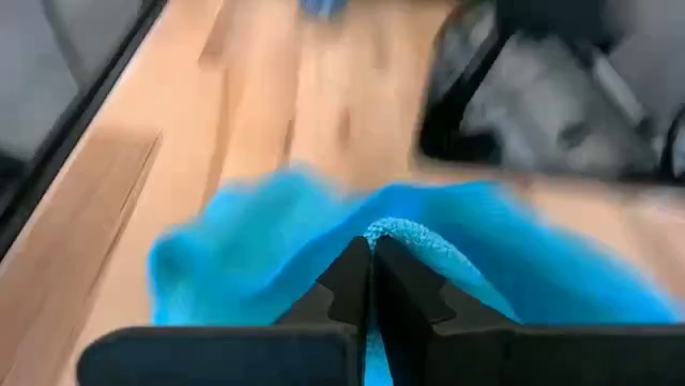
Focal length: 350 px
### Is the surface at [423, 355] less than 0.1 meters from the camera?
Yes

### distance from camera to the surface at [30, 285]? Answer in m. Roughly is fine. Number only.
0.17

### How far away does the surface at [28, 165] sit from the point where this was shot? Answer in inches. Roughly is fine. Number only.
8

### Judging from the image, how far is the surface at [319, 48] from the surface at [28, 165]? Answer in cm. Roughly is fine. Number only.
23

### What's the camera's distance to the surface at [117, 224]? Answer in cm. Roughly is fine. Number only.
19

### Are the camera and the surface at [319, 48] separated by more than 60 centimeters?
No

